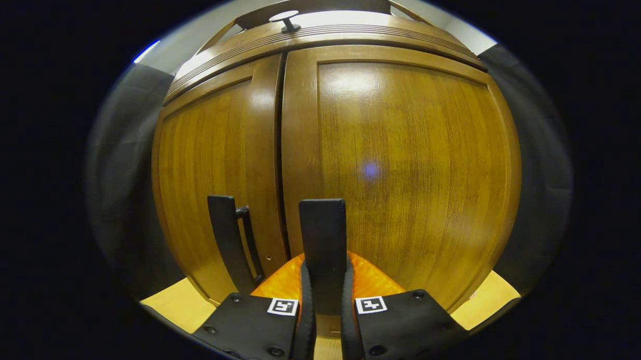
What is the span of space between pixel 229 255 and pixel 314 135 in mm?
139

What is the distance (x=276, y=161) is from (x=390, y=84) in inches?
5.56

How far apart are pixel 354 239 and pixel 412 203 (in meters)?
0.067

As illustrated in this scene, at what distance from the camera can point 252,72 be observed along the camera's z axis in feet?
0.481

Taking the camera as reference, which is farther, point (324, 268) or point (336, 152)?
point (336, 152)

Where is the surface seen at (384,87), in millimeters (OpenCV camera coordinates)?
(62, -104, 131)

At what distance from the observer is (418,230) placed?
136 millimetres

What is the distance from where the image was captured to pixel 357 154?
140 millimetres

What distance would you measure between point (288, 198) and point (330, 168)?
0.151ft

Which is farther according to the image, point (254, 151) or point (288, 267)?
point (254, 151)

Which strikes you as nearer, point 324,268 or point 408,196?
point 324,268

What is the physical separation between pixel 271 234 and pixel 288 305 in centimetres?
8.3

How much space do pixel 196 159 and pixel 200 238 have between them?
0.124 m

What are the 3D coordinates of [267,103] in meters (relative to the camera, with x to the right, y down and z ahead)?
(-0.049, -0.080, 0.132)

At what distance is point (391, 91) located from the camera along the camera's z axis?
130 millimetres

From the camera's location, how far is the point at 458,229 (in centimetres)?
12.8

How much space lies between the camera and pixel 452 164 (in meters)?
0.127

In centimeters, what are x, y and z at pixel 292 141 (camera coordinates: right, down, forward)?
(-2.4, -3.7, 13.4)

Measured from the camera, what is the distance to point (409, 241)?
138mm

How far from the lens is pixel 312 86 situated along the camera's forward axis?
129 millimetres

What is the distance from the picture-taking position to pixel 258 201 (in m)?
0.136
